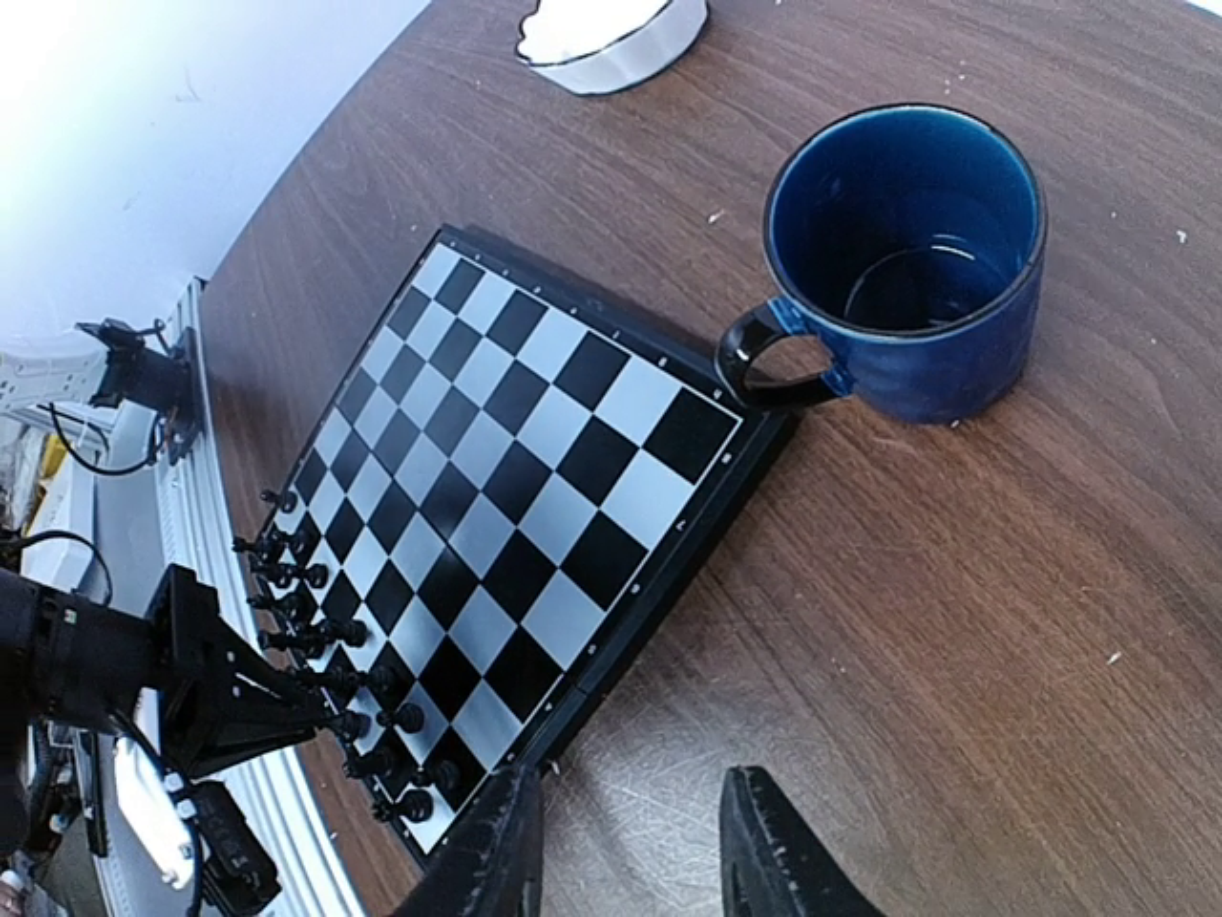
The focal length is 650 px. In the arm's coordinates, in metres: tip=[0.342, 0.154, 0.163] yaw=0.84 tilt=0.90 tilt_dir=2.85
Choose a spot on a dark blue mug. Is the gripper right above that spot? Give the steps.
Dark blue mug: at (905, 220)
Going straight down, the gripper lands at: (830, 732)
Offset right in the image ≈ 0.063 m
Offset up in the image ≈ 0.181 m
Image right, in the arm's axes = (cos(yaw), sin(yaw)) = (cos(0.84), sin(0.84)) = (0.667, 0.745)
Image up, in the arm's axes = (-sin(yaw), cos(yaw)) = (-0.745, 0.667)
Move = offset right × image right + offset up × image up = 0.063 × (0.667, 0.745) + 0.181 × (-0.745, 0.667) = (-0.093, 0.168) m
New position = tip + move = (0.342, 0.154) + (-0.093, 0.168) = (0.249, 0.322) m
Length of the move = √((-0.093)² + 0.168²) = 0.192 m
Lined up (within 0.02 m)? 0.192 ≥ 0.02, so no
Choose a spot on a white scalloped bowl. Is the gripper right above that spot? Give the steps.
White scalloped bowl: at (638, 56)
Going straight down, the gripper lands at: (830, 732)
Offset right in the image ≈ -0.050 m
Offset up in the image ≈ 0.372 m
Image right, in the arm's axes = (cos(yaw), sin(yaw)) = (cos(0.84), sin(0.84)) = (0.667, 0.745)
Image up, in the arm's axes = (-sin(yaw), cos(yaw)) = (-0.745, 0.667)
Move = offset right × image right + offset up × image up = -0.050 × (0.667, 0.745) + 0.372 × (-0.745, 0.667) = (-0.310, 0.211) m
New position = tip + move = (0.342, 0.154) + (-0.310, 0.211) = (0.032, 0.365) m
Length of the move = √((-0.310)² + 0.211²) = 0.375 m
Lined up (within 0.02 m)? 0.375 ≥ 0.02, so no
